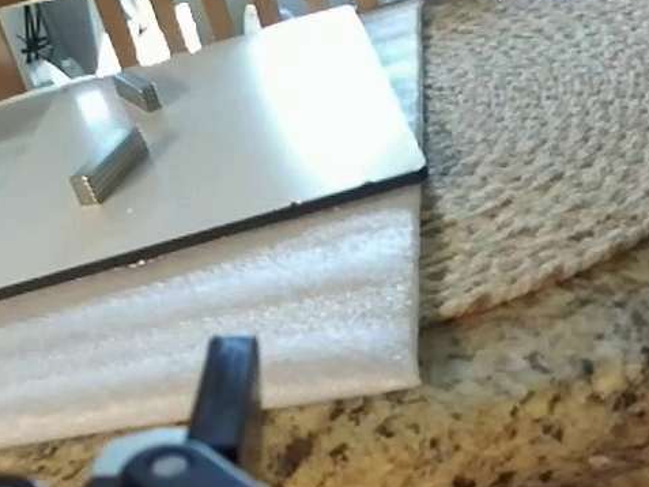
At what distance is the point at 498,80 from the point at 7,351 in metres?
0.264

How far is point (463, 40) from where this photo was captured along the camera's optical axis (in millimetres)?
554

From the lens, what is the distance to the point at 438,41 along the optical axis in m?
0.567

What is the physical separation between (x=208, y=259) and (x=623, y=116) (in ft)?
0.583

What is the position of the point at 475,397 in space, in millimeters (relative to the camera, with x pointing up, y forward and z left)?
(-43, 277, -42)

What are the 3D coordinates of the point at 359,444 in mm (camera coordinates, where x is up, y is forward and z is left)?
(-56, 274, -10)

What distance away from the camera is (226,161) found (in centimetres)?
44.9

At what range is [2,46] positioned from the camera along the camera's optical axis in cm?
86.3

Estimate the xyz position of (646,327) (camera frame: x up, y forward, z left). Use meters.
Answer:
(-0.024, 0.284, -0.093)

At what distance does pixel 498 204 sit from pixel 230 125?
6.78 inches

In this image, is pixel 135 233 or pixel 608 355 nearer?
pixel 608 355

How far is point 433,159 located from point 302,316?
0.134 metres

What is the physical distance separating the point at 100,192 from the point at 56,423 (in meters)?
0.166

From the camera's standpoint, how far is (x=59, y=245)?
0.410 meters

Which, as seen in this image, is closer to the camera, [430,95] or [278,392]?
[278,392]

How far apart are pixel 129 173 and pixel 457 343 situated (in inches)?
8.70

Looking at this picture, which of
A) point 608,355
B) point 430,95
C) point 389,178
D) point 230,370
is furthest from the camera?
point 430,95

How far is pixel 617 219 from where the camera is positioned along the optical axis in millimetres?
333

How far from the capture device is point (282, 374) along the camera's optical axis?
28.8 centimetres

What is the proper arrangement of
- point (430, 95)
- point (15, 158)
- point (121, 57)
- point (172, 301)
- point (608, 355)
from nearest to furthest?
point (608, 355)
point (172, 301)
point (430, 95)
point (15, 158)
point (121, 57)

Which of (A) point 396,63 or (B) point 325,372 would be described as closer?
(B) point 325,372

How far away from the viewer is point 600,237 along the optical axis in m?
0.326

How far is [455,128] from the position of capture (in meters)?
0.445
